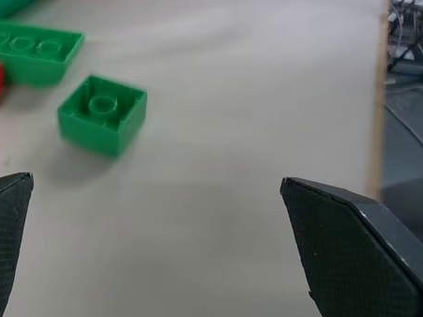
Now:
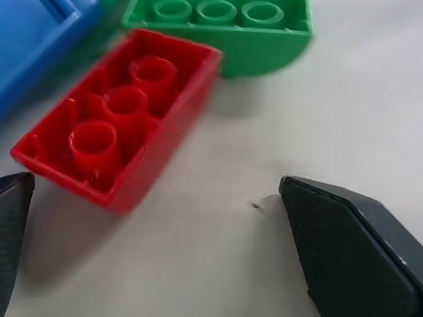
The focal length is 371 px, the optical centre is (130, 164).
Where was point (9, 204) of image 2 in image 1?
on the gripper
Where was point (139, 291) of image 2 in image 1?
out of view
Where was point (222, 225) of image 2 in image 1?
out of view
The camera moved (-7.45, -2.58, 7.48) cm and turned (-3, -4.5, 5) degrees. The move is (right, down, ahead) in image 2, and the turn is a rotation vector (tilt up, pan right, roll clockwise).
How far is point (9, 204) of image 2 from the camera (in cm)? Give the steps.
In image 1: it moves with the camera, so can't triangulate
Depth by eye ≈ 8.3 cm
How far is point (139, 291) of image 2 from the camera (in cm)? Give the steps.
In image 1: out of view, so can't triangulate
Depth by eye ≈ 8.9 cm
